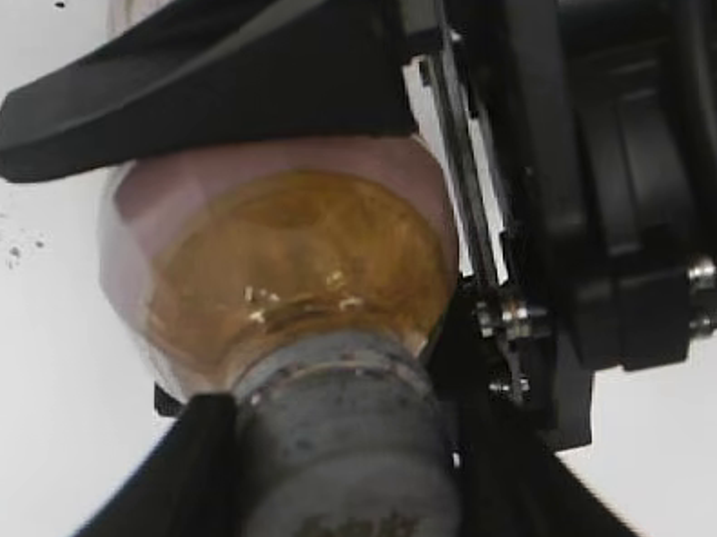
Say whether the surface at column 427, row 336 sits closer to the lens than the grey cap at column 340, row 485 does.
no
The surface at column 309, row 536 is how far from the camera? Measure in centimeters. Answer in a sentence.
The surface at column 309, row 536 has a depth from the camera of 11 centimeters.
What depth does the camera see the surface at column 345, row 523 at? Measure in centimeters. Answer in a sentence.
The surface at column 345, row 523 is at a depth of 11 centimeters.
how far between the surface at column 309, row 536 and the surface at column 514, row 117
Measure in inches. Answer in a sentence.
As the crow flies, the surface at column 309, row 536 to the surface at column 514, row 117 is 3 inches.
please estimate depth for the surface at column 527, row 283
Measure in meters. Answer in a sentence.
The estimated depth of the surface at column 527, row 283 from the camera is 0.15 meters.
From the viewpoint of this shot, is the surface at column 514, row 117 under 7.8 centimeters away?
no
